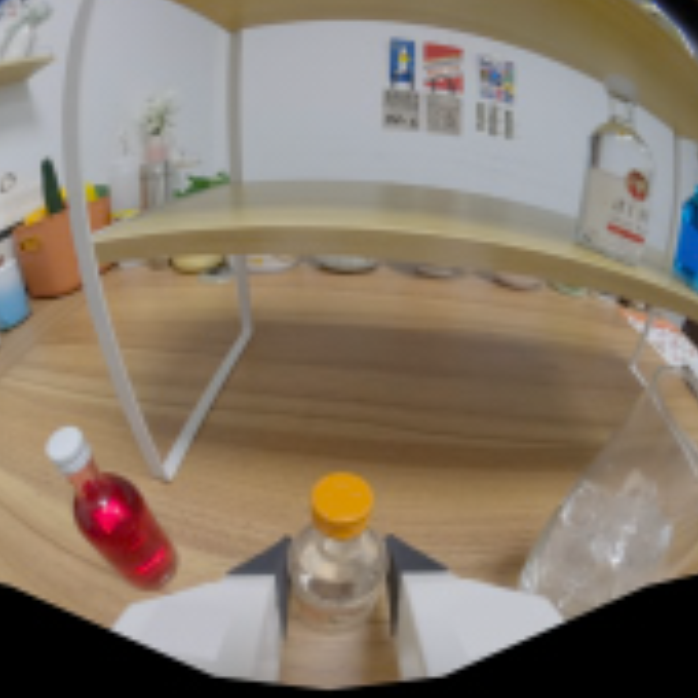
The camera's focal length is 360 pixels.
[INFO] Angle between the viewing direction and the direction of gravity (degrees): 59
